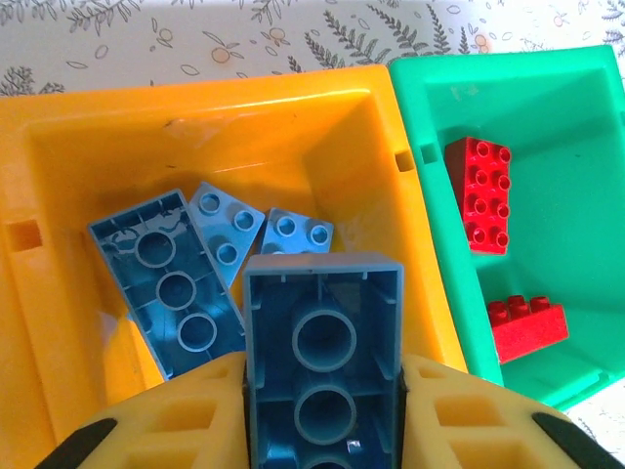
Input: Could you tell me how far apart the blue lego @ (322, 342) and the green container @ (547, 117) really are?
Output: Between the blue lego @ (322, 342) and the green container @ (547, 117), the distance is 7.3 inches.
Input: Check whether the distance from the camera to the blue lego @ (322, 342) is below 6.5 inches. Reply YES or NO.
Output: YES
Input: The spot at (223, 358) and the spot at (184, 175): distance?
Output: From the spot at (223, 358) to the spot at (184, 175) it is 3.9 inches.
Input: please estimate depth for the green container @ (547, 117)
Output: Judging by eye, the green container @ (547, 117) is 7.7 inches from the camera.
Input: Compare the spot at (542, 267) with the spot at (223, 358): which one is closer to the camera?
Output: Between the spot at (542, 267) and the spot at (223, 358), the one closer to the camera is the spot at (223, 358).
